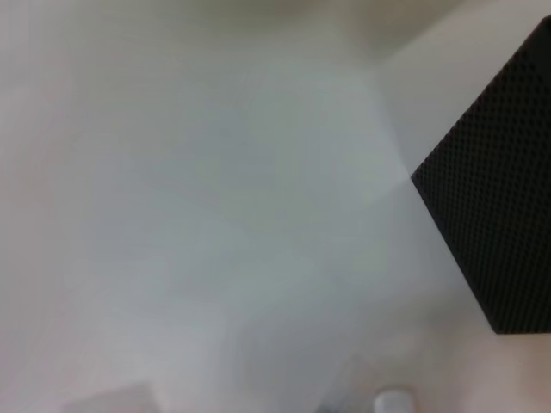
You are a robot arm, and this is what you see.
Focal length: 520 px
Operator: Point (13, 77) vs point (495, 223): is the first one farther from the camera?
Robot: Yes.
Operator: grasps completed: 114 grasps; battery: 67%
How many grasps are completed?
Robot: 114 grasps
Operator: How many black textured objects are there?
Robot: There is one.
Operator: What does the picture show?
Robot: A pale, blurry surface with a black, textured, angular object at the right edge and a small whitish object partly in view at the bottom.
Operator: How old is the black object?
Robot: I can't tell its age from the photo.
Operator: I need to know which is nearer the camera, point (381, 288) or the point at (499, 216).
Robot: The point at (499, 216).
